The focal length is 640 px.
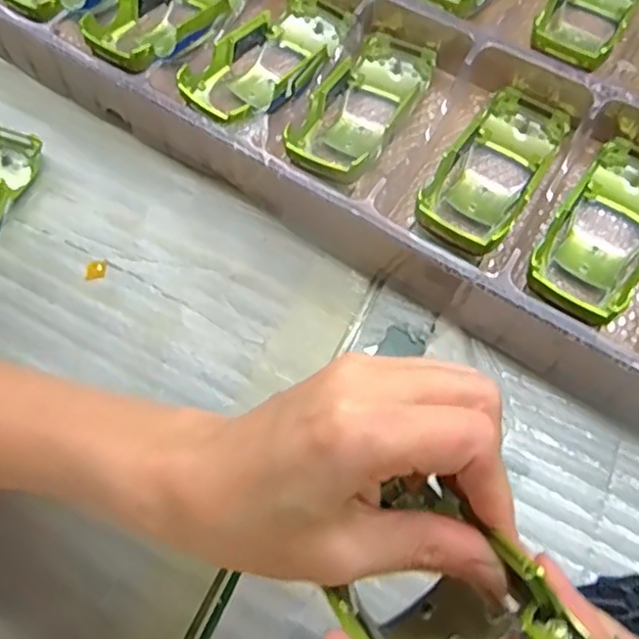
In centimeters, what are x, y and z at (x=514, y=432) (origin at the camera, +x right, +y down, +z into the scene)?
(10.1, 5.3, 34.0)

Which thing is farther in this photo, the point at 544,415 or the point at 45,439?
the point at 544,415

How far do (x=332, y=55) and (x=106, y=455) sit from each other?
0.282m

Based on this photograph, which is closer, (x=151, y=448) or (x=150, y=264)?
(x=151, y=448)

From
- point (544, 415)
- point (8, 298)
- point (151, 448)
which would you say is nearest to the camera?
point (151, 448)

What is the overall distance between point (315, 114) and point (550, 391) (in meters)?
0.208

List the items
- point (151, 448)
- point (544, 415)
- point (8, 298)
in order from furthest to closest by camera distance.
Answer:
point (8, 298), point (544, 415), point (151, 448)

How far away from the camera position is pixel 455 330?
35.8 centimetres

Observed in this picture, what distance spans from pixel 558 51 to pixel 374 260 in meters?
0.176

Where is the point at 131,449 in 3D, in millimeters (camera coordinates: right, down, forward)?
(-64, 41, 236)

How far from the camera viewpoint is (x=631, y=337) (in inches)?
13.73

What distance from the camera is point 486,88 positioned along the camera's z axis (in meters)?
0.401

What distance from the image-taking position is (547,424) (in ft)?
1.116

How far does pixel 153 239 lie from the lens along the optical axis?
0.393m

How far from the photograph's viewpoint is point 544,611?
0.631 feet

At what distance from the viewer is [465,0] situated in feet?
1.230

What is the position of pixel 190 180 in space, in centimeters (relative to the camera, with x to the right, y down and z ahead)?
(-8.2, -9.2, 40.2)

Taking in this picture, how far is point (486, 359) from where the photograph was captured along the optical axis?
0.354 m

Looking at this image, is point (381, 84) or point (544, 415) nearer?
point (544, 415)

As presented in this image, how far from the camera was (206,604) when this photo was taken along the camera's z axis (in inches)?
13.00

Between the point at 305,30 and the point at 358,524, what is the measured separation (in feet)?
1.112

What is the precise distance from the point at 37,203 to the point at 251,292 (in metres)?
0.153

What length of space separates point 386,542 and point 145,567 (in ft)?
0.573
